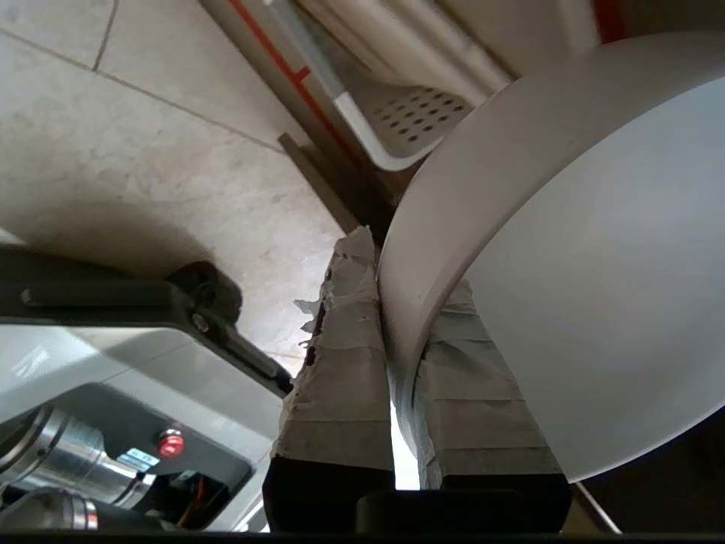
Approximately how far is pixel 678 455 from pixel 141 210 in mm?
663

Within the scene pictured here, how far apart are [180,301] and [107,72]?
26.2cm

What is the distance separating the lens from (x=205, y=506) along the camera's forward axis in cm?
63.4

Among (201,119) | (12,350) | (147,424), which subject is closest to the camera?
(12,350)

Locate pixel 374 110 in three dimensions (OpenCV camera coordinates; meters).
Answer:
(0.011, -0.150, 0.460)

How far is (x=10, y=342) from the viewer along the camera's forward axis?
1.283ft

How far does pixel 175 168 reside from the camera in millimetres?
597

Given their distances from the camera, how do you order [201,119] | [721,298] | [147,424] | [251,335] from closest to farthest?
[721,298]
[147,424]
[201,119]
[251,335]

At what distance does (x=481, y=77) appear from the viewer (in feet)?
0.830

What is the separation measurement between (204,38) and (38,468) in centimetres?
49.6

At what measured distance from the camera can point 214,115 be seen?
0.581 metres

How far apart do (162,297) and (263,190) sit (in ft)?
0.814

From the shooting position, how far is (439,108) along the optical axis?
0.433m

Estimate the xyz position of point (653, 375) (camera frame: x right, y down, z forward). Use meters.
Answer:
(0.085, 0.031, 0.145)

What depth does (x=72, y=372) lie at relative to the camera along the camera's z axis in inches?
16.45

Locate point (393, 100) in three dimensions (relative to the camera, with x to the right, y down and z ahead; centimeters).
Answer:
(2.8, -16.1, 46.5)

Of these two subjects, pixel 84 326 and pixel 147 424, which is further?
pixel 147 424

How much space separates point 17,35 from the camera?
46.9 cm

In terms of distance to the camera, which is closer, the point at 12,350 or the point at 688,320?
the point at 688,320

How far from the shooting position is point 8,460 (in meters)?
0.486

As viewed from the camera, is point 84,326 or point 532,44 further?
point 84,326

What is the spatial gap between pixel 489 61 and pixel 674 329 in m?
0.162

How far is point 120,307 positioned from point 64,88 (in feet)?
0.844
